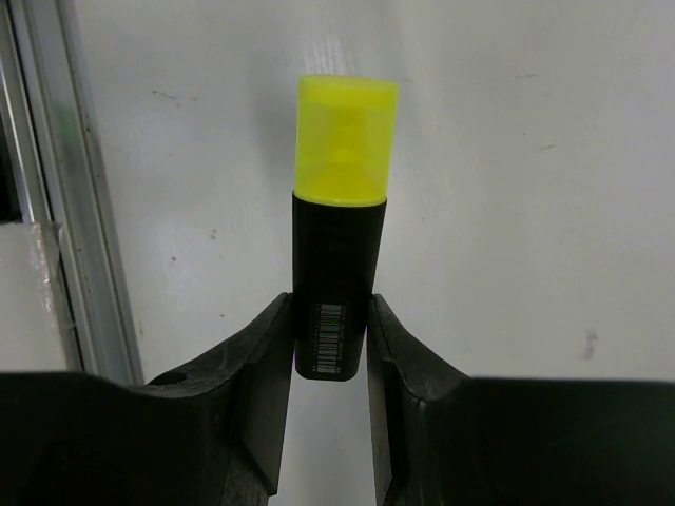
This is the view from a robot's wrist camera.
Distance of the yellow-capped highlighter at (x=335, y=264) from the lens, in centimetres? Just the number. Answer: 12.0
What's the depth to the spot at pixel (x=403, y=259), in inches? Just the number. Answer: 14.0
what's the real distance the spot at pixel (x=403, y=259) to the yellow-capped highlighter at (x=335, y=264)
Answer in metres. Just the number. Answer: 0.240
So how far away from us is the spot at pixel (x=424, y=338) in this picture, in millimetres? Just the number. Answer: 354
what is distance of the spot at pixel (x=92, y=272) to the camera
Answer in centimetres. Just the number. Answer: 36.1
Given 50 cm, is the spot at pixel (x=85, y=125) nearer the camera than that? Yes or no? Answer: yes
